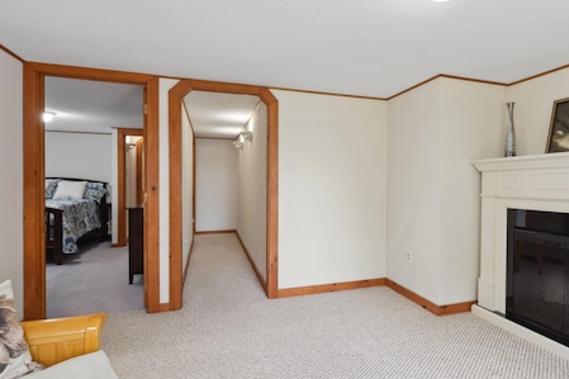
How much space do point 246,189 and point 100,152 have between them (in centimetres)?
357

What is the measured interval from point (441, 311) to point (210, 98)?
3485 millimetres

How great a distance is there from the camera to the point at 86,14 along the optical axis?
217 centimetres

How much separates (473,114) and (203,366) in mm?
3036

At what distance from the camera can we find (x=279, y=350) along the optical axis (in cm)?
249

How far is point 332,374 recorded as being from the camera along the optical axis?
214 centimetres

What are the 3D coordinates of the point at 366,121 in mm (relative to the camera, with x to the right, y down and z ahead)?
(963, -784, 3803)

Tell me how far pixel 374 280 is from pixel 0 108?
12.0 feet

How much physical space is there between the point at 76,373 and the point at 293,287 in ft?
7.90

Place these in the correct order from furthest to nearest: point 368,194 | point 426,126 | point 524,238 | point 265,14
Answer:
point 368,194 > point 426,126 > point 524,238 > point 265,14

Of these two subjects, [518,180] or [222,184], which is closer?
[518,180]

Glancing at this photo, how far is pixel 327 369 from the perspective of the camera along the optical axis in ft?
7.22

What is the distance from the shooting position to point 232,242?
693 cm

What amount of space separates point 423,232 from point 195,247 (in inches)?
177

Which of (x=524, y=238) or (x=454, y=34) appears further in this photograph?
(x=524, y=238)

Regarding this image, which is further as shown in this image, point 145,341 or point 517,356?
point 145,341

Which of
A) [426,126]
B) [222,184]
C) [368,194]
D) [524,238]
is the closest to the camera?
[524,238]

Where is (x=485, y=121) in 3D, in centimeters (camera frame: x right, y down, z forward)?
(193, -66, 303)

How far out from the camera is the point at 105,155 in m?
7.60

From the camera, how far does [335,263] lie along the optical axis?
12.4ft

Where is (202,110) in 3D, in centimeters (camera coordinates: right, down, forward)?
(-113, -112, 506)

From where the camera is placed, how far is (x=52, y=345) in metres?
1.63

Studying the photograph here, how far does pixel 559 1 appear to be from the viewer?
1651 millimetres
